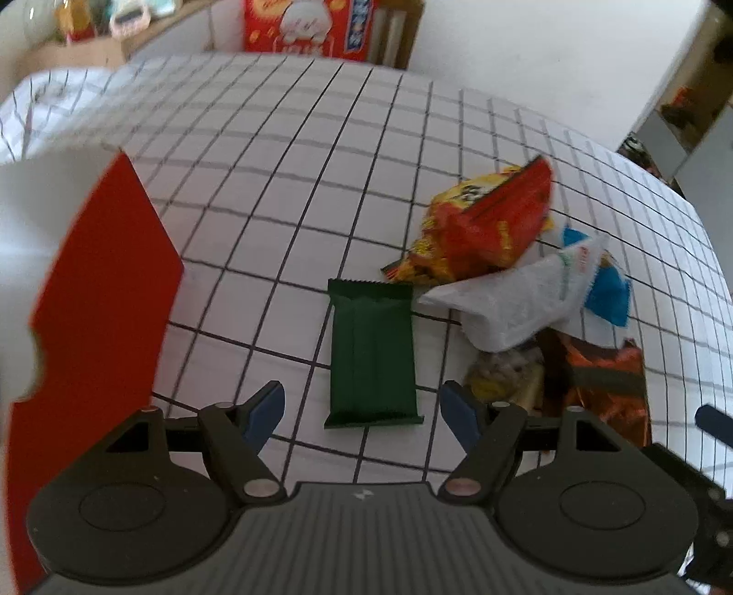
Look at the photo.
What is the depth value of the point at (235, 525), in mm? 46 millimetres
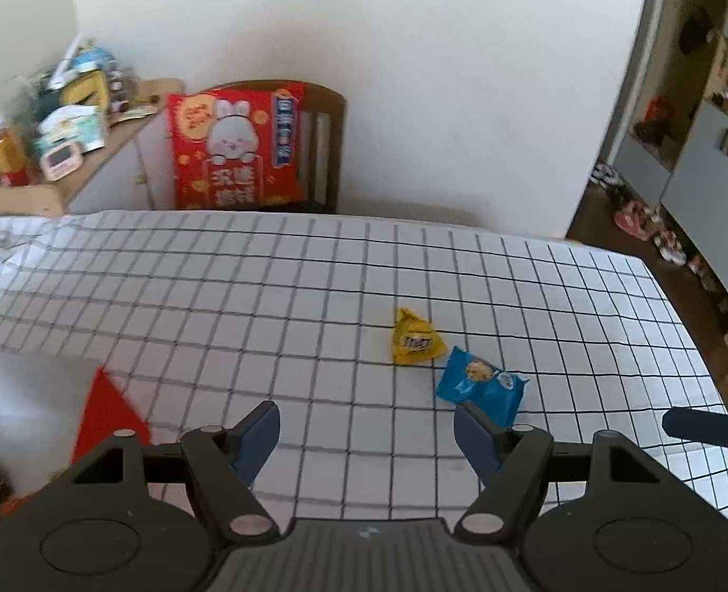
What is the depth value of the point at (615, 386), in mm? 373 millimetres
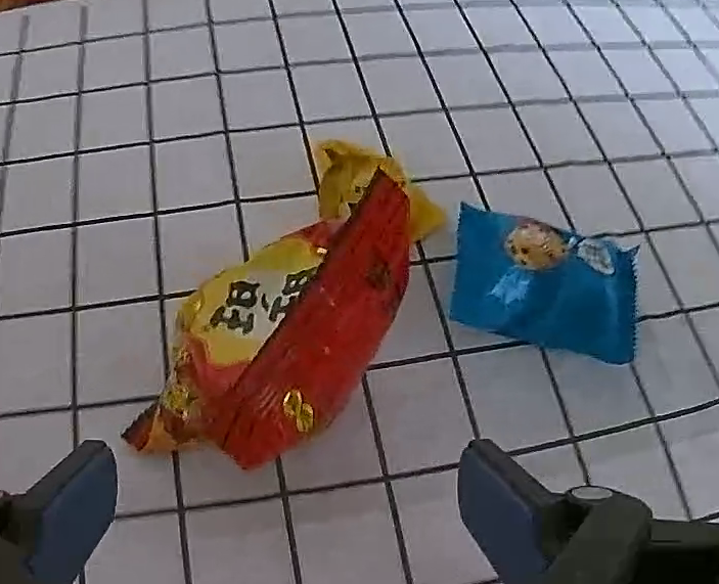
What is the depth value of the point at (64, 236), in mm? 329 millimetres
